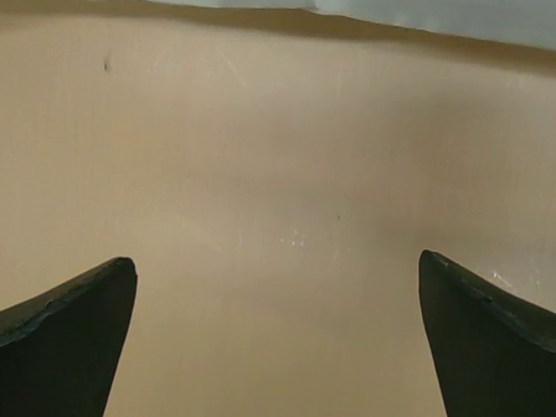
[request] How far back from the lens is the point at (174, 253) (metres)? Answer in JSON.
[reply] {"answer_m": 0.33}
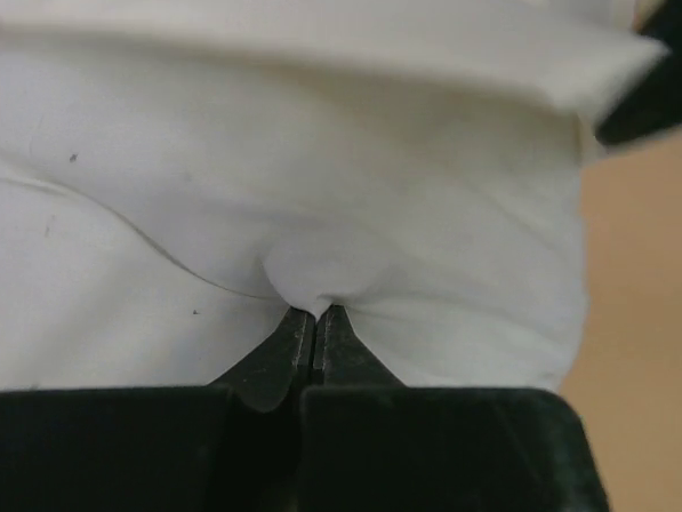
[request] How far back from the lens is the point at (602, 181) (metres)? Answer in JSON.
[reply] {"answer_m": 0.39}
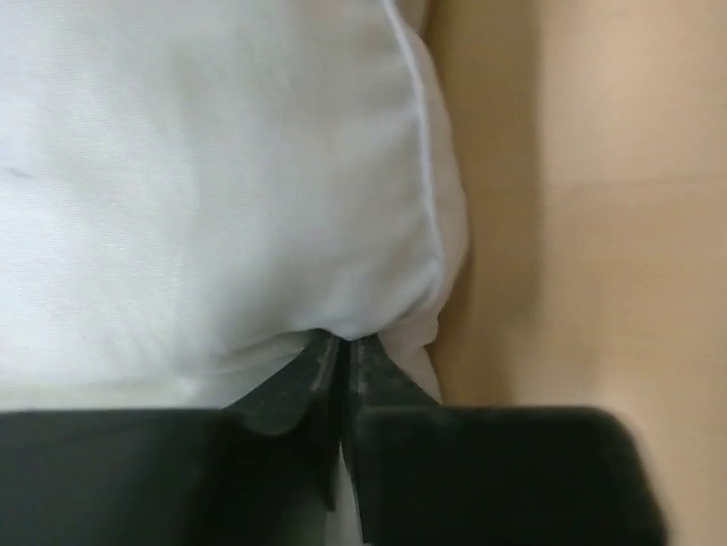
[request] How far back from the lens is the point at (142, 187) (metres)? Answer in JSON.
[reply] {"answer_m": 0.12}
